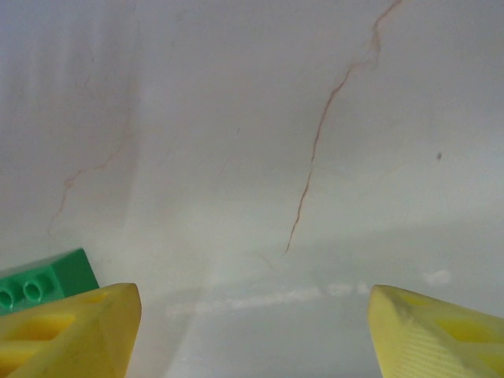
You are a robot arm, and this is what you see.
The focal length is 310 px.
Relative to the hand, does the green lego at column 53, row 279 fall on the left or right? left
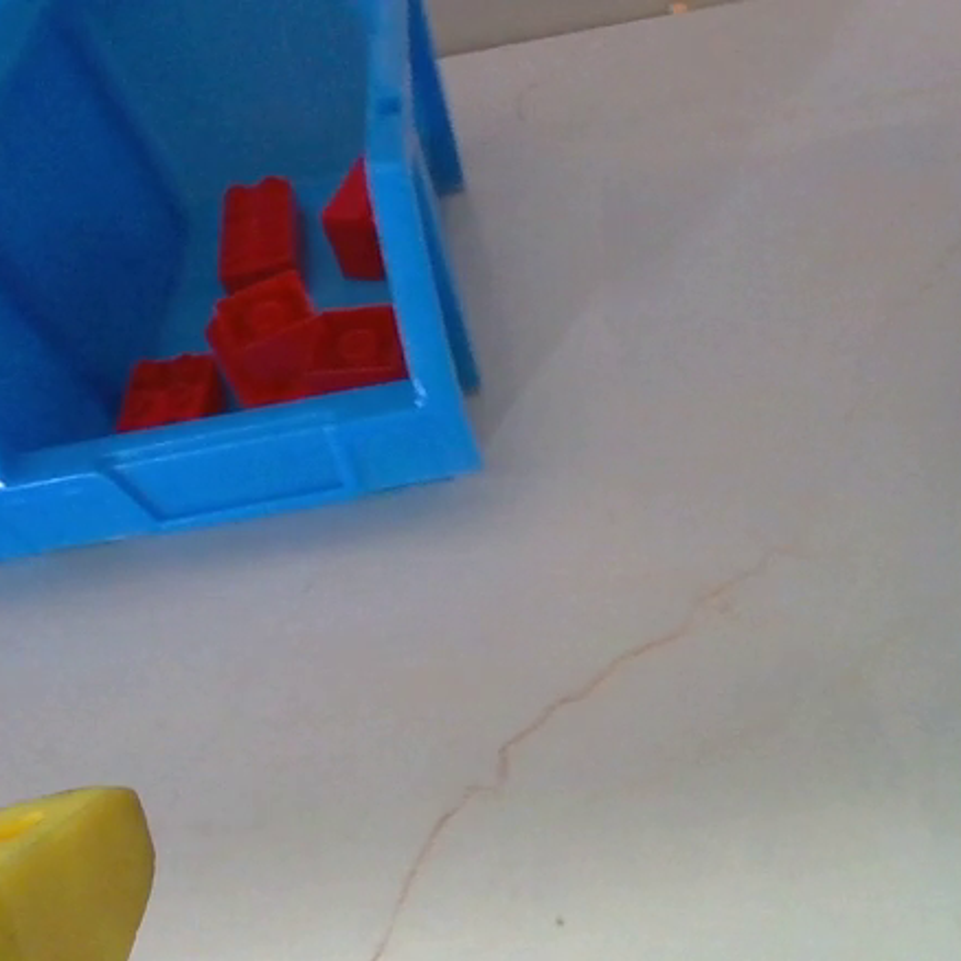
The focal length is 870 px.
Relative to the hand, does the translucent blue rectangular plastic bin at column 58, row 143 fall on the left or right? left
